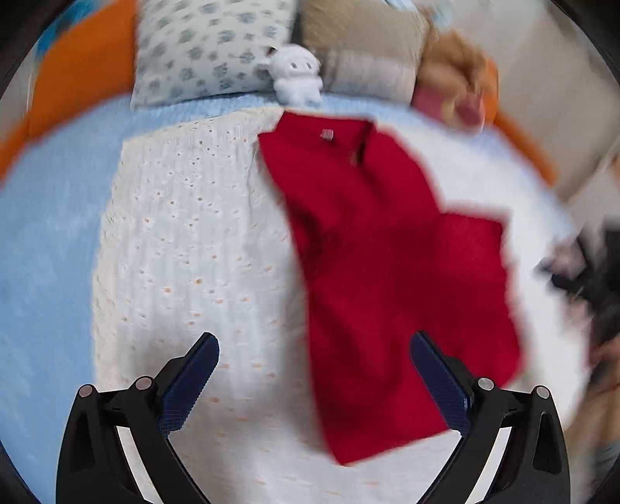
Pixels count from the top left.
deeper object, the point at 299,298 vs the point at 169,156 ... point at 169,156
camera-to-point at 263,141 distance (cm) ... 31.9
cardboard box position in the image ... no cardboard box in view
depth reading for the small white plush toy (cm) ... 40.7
